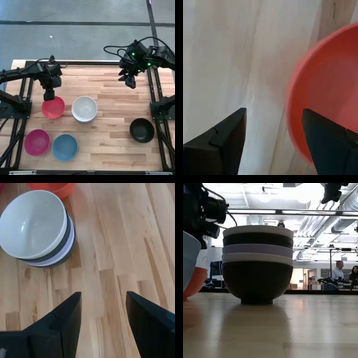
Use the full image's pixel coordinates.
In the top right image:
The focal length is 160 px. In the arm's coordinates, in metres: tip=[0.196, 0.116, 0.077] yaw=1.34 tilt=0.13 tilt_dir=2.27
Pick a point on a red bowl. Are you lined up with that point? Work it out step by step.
Red bowl: pixel (354, 83)
Where the gripper would land: (265, 85)
Error right in the image ≈ 0.115 m
Error up in the image ≈ 0.002 m
Image right, in the arm's axes = (cos(yaw), sin(yaw)) = (cos(1.34), sin(1.34)) = (0.229, 0.973)
Image up, in the arm's axes = (-sin(yaw), cos(yaw)) = (-0.973, 0.229)
Move = error right * image right + error up * image up = 0.115 * (0.229, 0.973) + 0.002 * (-0.973, 0.229) = (0.024, 0.112) m
Goal = tip + move = (0.196, 0.116) + (0.024, 0.112) = (0.220, 0.228) m
Distance to move = sqrt(0.024^2 + 0.112^2) = 0.115 m
Lined up (within 0.02 m)? 0.115 >= 0.02, so no
